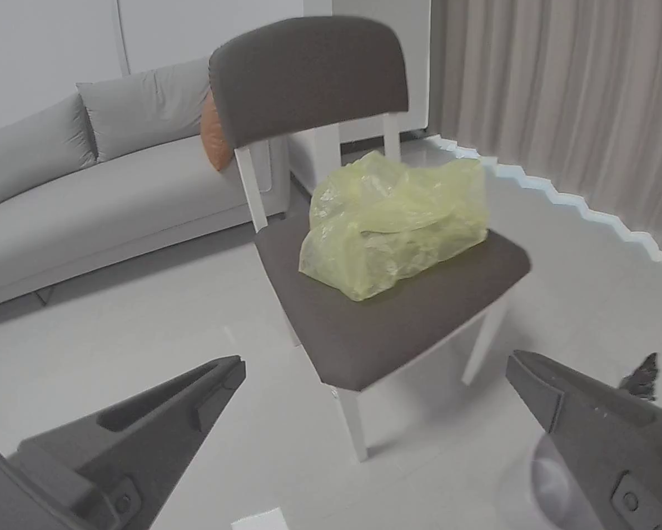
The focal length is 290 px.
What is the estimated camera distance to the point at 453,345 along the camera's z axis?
78.8 cm

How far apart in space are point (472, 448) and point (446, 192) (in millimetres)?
593

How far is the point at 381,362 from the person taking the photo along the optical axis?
323 mm

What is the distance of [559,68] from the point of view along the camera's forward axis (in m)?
0.974

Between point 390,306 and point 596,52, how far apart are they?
1.555m

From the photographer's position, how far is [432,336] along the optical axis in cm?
33.9

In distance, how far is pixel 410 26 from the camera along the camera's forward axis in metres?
1.538

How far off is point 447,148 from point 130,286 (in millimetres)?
2145

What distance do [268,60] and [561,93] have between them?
5.146 feet

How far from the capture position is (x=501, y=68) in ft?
4.176

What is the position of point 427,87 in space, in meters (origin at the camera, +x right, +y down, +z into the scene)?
(0.734, -1.366, 1.879)

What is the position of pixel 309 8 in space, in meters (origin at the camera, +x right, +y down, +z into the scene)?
(-0.105, -0.904, 0.786)

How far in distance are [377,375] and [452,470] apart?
0.460 metres

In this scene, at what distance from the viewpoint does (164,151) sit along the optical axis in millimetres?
1119

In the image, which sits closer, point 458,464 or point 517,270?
point 517,270

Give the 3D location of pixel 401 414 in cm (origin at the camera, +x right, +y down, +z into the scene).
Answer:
(16.4, 37.3, 67.2)

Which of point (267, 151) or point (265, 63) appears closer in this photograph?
point (265, 63)

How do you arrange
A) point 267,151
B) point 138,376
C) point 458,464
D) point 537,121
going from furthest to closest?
point 537,121
point 267,151
point 138,376
point 458,464

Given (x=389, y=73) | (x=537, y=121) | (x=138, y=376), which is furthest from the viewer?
(x=537, y=121)

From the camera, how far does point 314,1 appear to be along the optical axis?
2.540 feet

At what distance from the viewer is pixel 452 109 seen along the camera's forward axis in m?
1.773

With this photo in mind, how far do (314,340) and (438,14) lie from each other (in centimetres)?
228.7

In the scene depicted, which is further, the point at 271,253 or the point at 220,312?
the point at 220,312
